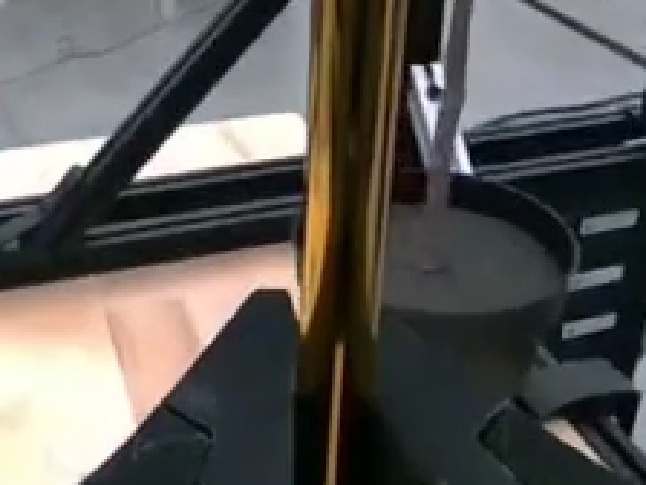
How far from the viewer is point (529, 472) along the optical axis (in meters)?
0.067

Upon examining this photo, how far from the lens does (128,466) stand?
0.216 feet

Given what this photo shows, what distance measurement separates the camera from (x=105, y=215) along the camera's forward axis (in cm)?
55.3

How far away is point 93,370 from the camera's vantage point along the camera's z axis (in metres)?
0.478

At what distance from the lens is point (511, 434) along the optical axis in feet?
0.239

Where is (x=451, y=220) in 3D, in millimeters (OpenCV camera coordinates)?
(58, -11, 444)

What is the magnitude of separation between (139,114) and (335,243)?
447mm

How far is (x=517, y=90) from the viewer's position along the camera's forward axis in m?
2.699

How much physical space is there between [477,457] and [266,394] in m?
0.018

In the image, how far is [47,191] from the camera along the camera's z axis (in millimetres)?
552

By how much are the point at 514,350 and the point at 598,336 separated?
341mm

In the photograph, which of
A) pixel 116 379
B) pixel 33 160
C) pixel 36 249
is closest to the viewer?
pixel 116 379

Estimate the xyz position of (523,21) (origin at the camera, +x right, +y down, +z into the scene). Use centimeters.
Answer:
(66.5, -74.7, 318.4)

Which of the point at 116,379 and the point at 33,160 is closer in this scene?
the point at 116,379

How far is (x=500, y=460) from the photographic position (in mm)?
69

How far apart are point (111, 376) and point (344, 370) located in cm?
40.9

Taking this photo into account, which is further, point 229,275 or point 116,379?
point 229,275

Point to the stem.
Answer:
[347,85]
